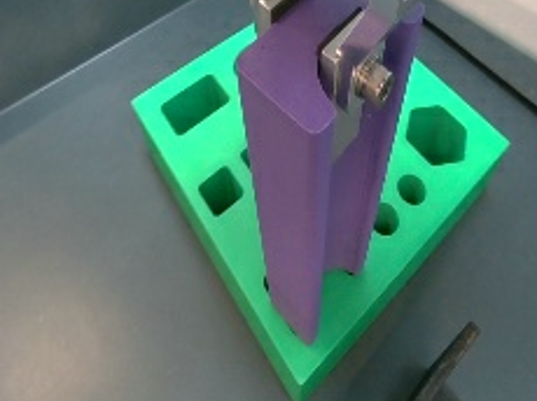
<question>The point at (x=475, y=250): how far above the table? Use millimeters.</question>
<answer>0</answer>
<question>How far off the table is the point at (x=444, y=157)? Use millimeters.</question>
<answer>15</answer>
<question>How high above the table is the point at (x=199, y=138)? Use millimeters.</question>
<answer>49</answer>
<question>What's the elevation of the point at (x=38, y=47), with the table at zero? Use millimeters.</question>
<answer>29</answer>
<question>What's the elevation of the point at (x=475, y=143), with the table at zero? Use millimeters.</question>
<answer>49</answer>
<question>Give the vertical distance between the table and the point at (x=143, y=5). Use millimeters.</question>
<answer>19</answer>
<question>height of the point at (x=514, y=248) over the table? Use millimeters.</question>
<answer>0</answer>
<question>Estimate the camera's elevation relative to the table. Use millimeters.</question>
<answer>272</answer>
